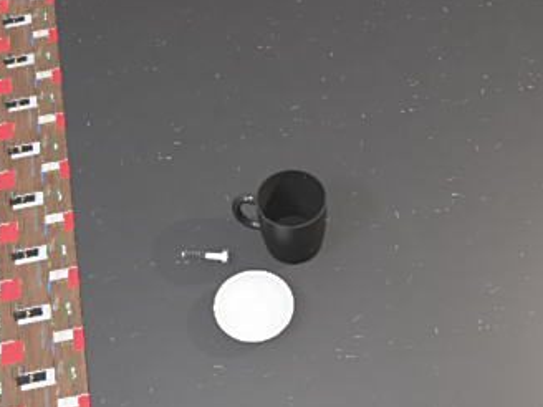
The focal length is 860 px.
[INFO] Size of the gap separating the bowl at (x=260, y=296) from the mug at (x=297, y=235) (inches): 1.0
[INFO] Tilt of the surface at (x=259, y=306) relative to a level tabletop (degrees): 0
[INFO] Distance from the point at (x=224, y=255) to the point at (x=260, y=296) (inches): 2.4
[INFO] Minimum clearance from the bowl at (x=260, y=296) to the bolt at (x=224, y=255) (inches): 1.2
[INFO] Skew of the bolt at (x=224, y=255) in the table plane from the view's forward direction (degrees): 78
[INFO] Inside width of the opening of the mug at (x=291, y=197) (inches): 2.8
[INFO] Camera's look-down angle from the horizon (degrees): 55
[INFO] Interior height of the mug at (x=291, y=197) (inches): 3.2
